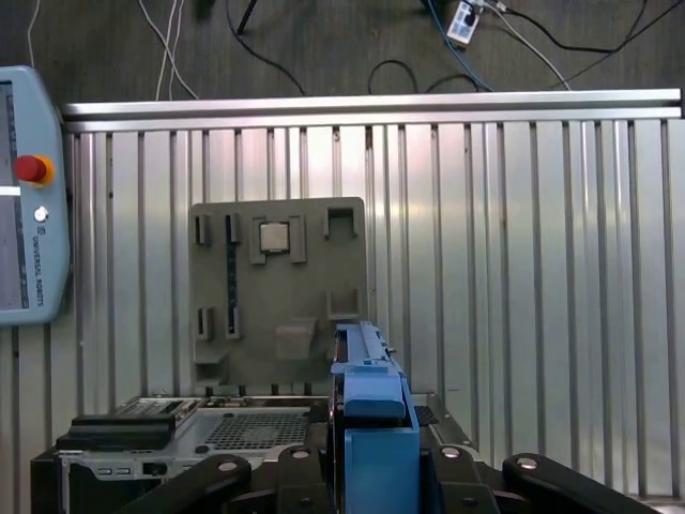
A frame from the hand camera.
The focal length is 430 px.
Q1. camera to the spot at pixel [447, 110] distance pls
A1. 52.2 centimetres

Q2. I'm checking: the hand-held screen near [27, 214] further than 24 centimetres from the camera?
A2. Yes

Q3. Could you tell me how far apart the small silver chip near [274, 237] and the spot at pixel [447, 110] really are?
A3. 26.3 centimetres

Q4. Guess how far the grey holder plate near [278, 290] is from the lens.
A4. 50.5 centimetres

